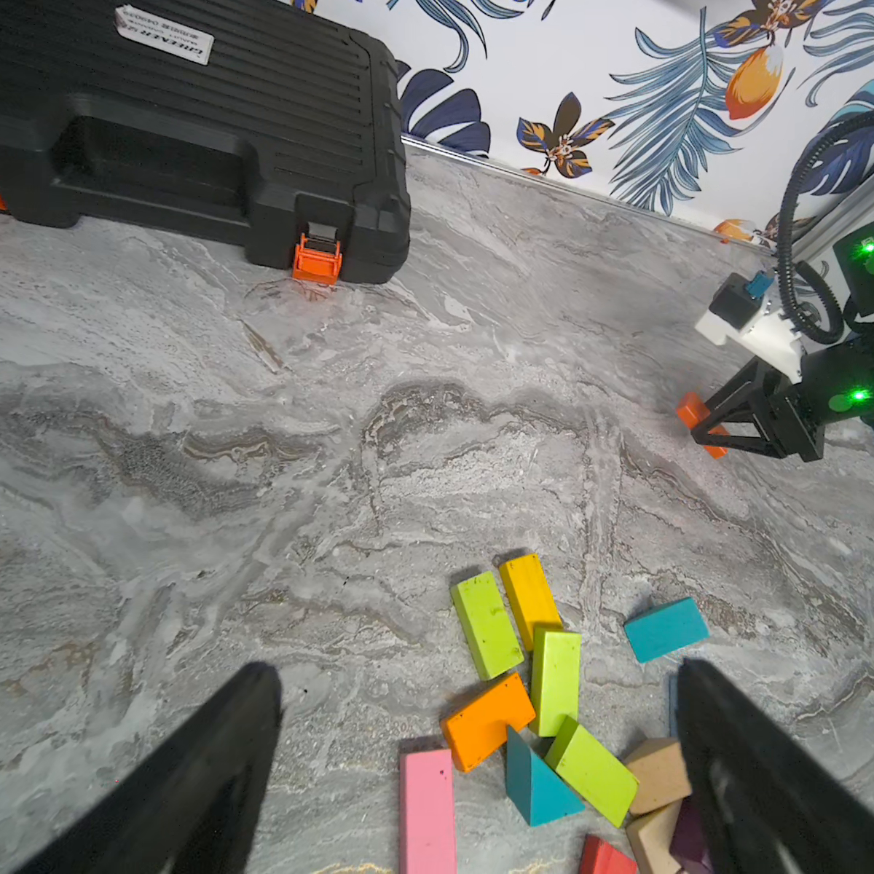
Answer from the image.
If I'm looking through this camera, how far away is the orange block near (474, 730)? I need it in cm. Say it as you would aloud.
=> Thirty-one centimetres.
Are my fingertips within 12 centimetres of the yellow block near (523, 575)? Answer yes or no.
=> No.
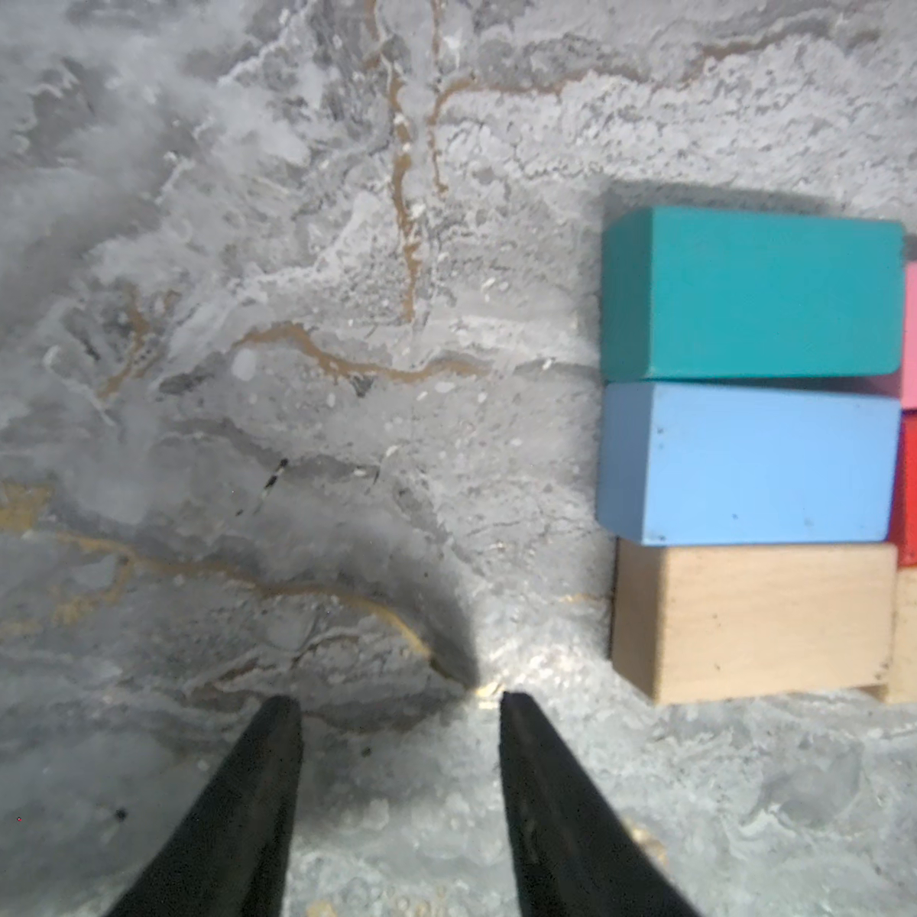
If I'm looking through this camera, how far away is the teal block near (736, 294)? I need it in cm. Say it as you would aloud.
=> Nine centimetres.
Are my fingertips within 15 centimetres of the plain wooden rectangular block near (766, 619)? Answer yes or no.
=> Yes.
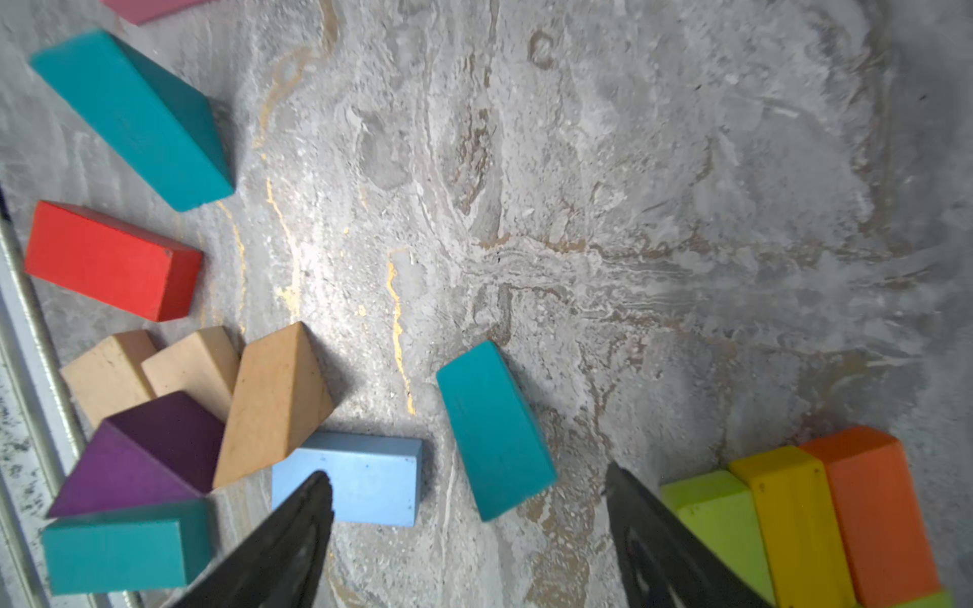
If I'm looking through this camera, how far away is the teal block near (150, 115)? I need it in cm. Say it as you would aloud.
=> Twelve centimetres.
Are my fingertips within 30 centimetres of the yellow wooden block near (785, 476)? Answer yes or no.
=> Yes.
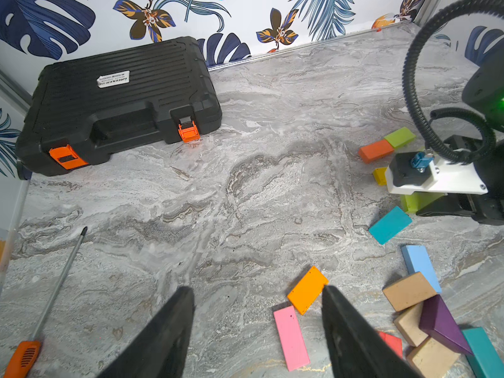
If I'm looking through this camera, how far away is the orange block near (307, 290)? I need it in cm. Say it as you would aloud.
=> Thirty centimetres.
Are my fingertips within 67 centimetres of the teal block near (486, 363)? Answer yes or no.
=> Yes.
